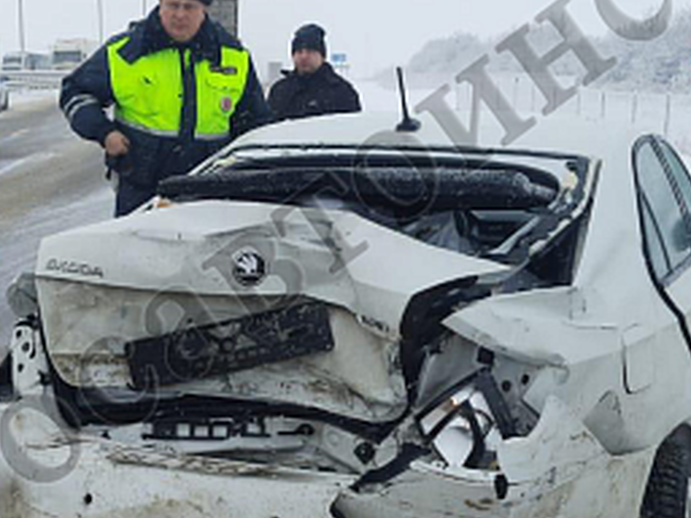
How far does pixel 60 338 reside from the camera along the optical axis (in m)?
3.19

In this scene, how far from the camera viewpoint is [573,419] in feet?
9.54

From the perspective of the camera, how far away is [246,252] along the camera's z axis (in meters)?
3.07

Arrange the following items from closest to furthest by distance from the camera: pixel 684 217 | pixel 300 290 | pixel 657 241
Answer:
pixel 300 290, pixel 657 241, pixel 684 217

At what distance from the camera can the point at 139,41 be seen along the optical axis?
5.62m

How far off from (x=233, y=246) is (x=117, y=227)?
13.5 inches

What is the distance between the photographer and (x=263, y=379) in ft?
10.2

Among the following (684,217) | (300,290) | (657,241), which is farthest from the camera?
(684,217)

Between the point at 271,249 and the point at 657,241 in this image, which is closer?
the point at 271,249

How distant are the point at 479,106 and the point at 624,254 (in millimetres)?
1492

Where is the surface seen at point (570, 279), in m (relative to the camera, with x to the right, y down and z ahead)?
(0.54, 0.05, 3.25)

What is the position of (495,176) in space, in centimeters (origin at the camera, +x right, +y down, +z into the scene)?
(42, -23, 380)

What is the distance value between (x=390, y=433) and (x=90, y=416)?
2.56 feet

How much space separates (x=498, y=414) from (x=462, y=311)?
243mm

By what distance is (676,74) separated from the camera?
225ft

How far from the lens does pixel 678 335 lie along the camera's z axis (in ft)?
11.7

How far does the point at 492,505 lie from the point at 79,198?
12332 mm

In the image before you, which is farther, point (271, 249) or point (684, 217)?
point (684, 217)

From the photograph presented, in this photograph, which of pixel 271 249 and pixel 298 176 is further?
pixel 298 176

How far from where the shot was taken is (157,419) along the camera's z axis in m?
3.19

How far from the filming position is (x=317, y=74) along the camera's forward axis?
8598 mm

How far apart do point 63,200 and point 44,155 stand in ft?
23.7

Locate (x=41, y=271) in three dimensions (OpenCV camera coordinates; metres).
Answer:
(-0.74, 0.03, 3.16)
